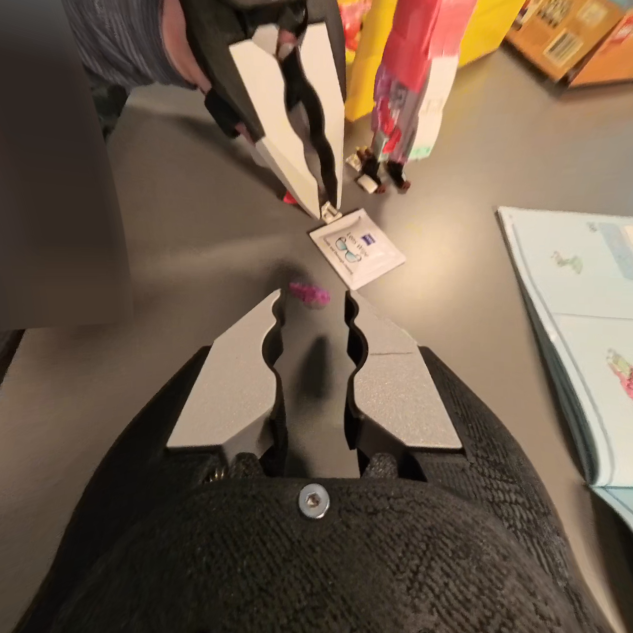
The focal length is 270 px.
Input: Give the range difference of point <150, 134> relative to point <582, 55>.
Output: about -0.045 m
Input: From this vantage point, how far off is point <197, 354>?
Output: about 0.091 m
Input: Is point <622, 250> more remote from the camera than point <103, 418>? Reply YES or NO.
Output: YES
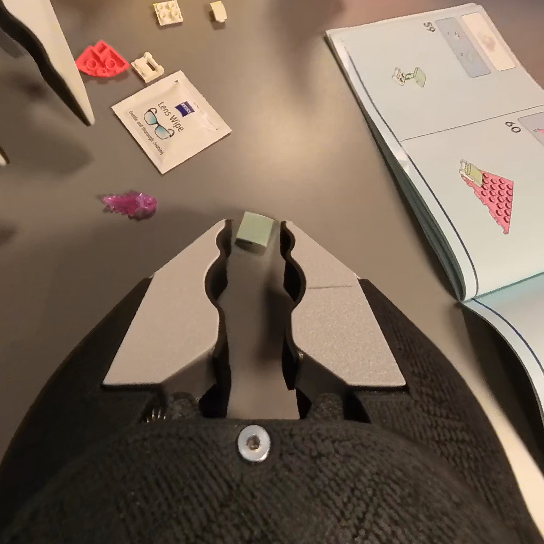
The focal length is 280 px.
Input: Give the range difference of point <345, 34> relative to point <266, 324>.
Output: about 0.041 m
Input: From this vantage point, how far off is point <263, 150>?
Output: about 0.164 m
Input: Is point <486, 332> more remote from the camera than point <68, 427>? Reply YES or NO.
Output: YES
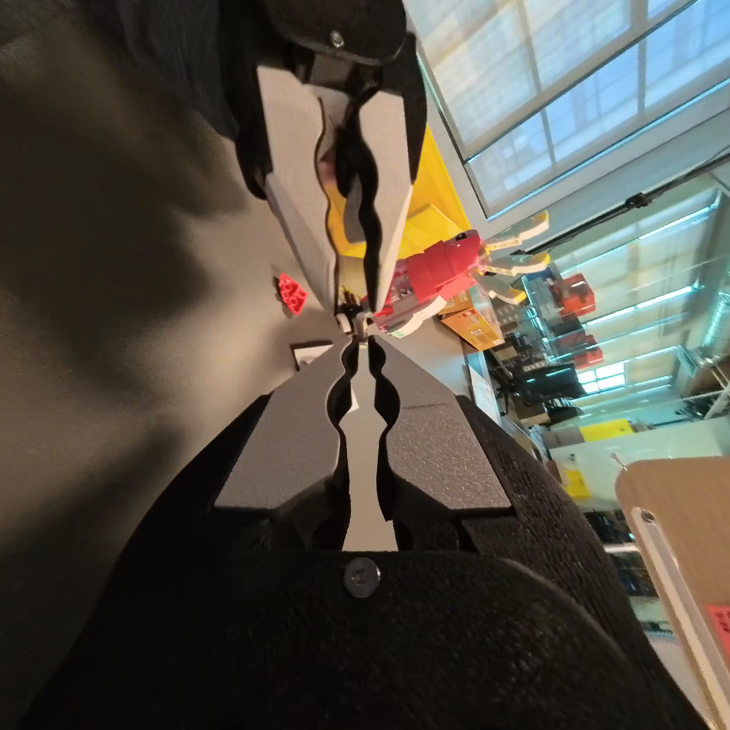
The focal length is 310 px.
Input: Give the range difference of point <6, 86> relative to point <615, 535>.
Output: about -4.273 m
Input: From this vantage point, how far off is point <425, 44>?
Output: about 2.173 m
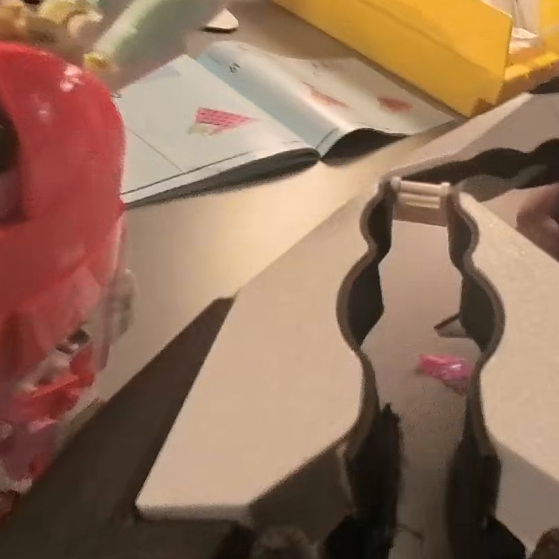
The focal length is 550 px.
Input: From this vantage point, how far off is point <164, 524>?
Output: about 0.070 m
